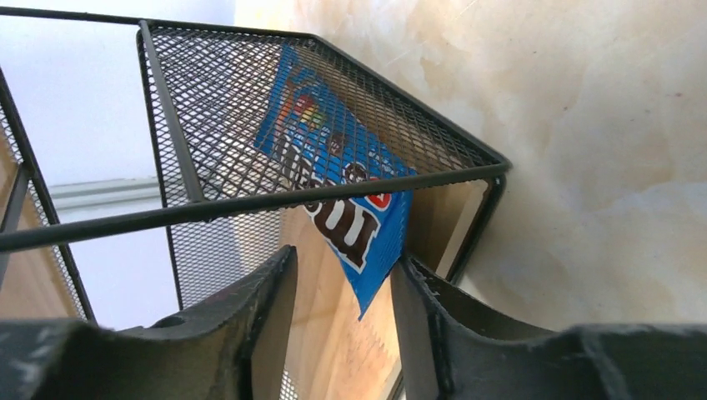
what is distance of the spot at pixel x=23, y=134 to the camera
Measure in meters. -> About 0.179 meters
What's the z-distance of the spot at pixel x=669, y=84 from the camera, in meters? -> About 0.078 meters
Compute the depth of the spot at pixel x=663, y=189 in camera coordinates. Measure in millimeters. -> About 81 millimeters
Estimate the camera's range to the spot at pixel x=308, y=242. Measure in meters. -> About 0.243 meters
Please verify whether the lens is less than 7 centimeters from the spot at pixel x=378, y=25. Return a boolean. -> False
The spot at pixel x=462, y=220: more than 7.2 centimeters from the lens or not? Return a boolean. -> True
